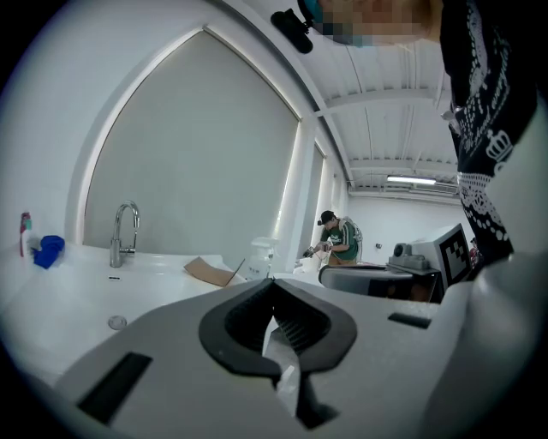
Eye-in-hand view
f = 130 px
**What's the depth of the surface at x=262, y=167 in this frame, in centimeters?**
117.5 cm

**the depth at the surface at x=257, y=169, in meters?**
1.127 m

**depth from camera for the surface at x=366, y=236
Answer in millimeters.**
3255 mm

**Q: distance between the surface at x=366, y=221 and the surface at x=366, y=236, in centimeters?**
43.1 cm

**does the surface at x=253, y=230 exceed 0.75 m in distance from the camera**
Yep

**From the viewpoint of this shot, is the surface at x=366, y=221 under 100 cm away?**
Nope

